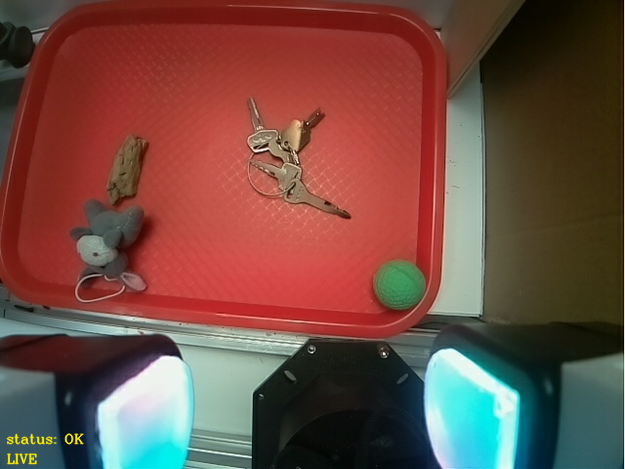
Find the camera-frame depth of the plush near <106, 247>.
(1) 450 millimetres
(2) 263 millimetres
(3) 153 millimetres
(2) 263 millimetres
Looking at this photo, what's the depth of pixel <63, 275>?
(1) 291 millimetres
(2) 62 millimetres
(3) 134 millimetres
(1) 291 millimetres
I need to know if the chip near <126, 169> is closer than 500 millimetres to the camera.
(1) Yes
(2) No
(1) Yes
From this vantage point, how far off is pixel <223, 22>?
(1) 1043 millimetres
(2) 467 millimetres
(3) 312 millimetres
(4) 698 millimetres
(3) 312 millimetres
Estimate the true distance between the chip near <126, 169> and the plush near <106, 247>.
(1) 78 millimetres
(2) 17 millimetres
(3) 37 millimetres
(1) 78 millimetres
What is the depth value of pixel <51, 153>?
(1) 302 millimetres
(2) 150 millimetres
(1) 302 millimetres
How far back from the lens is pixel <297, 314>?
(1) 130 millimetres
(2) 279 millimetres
(2) 279 millimetres
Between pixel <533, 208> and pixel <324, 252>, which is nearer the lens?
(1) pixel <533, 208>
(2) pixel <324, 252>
(1) pixel <533, 208>
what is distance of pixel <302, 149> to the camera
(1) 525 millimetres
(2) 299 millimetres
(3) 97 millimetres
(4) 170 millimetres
(2) 299 millimetres
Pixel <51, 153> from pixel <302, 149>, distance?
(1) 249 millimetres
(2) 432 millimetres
(1) 249 millimetres
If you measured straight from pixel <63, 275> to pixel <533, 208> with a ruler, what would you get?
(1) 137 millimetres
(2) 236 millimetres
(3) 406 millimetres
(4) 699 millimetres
(3) 406 millimetres
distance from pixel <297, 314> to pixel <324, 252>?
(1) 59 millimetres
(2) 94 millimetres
(1) 59 millimetres
